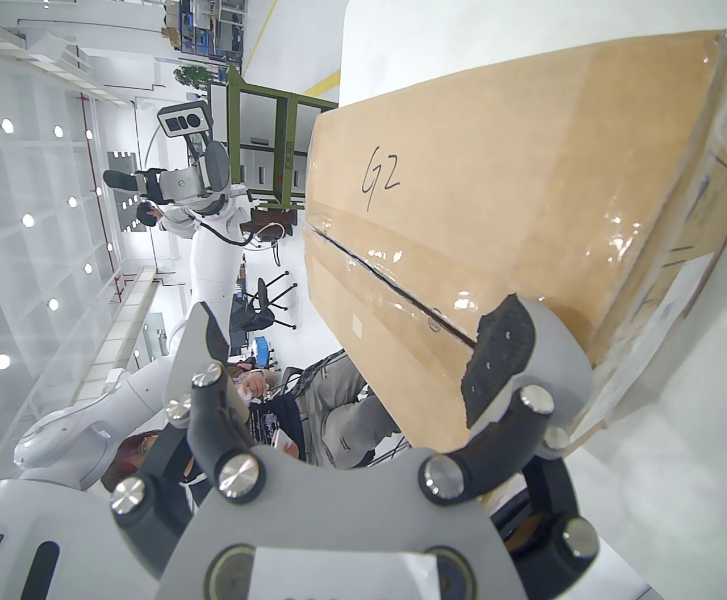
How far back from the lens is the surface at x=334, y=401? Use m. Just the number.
1.077

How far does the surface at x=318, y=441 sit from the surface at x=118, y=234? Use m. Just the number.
7.093

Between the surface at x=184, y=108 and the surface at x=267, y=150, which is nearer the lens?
surface at x=184, y=108

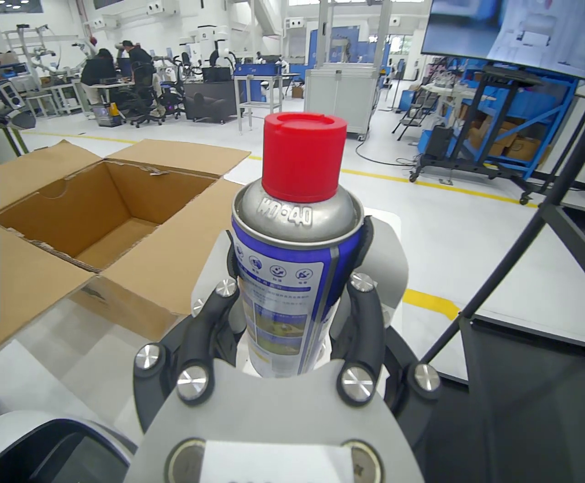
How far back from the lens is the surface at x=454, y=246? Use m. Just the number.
1.409

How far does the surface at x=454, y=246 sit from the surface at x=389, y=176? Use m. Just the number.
1.066

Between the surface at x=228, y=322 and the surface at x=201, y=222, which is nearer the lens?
surface at x=228, y=322

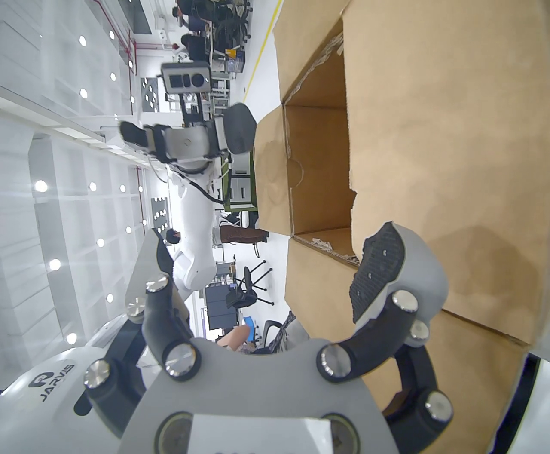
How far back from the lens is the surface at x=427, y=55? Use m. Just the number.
0.113

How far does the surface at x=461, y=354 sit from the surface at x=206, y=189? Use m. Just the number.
0.381

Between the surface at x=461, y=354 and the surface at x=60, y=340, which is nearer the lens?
surface at x=461, y=354

